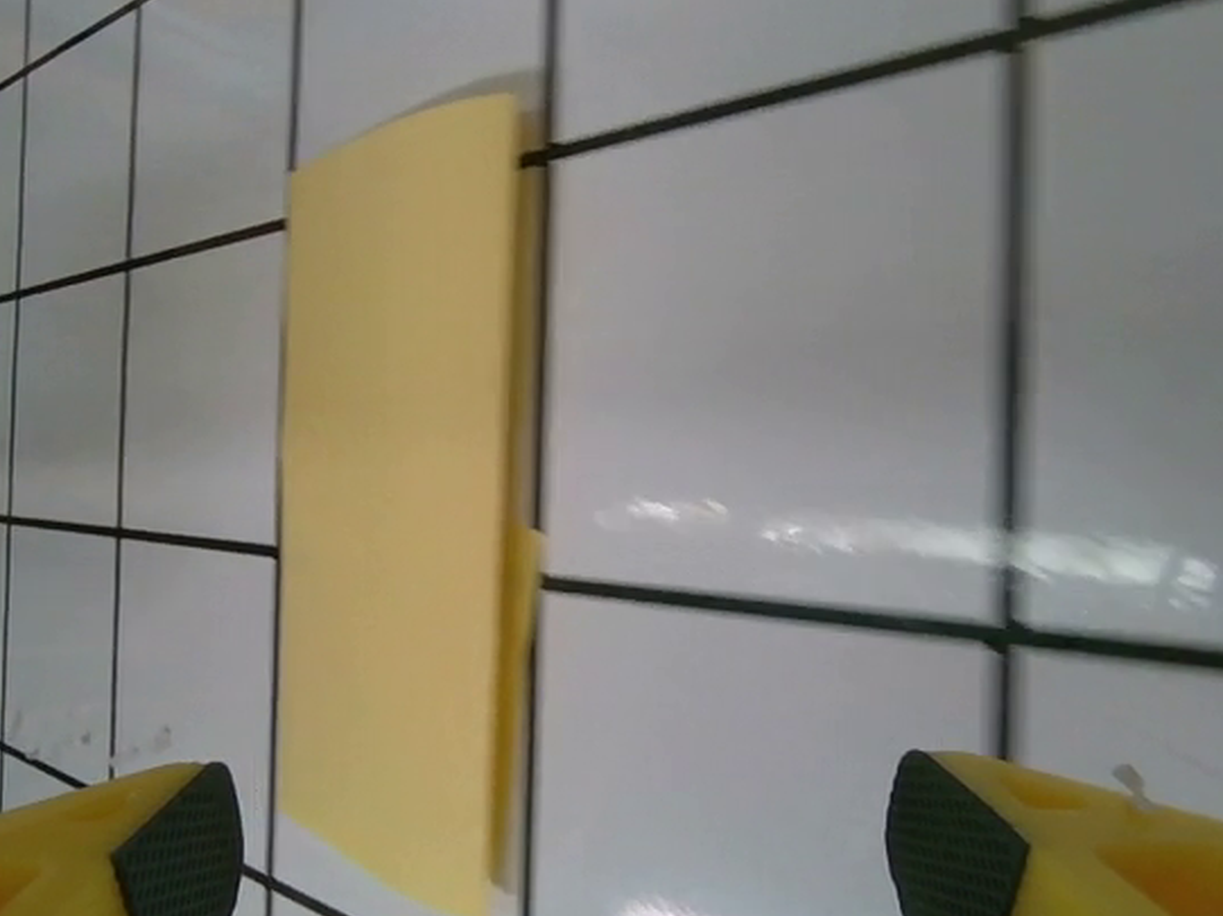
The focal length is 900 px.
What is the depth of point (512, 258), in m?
0.21
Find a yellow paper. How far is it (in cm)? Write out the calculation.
Pixel: (405, 584)
Opposite edges: (406, 118), (406, 892)
Apparent span = 892 - 118 = 774 px
True span ~ 20.4 cm
Distance from the camera = focal length * true span / apparent span = 900 * 20.4 / 774 = 23.7 cm
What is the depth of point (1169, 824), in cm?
7.1
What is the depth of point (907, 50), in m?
0.16
